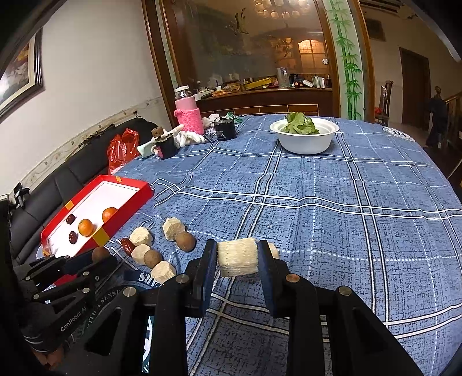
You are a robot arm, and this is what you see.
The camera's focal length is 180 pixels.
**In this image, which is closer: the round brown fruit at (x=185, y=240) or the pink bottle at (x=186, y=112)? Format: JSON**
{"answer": "round brown fruit"}

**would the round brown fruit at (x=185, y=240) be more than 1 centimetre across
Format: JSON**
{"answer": true}

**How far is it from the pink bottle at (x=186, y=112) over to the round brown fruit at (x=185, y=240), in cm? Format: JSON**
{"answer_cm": 46.6}

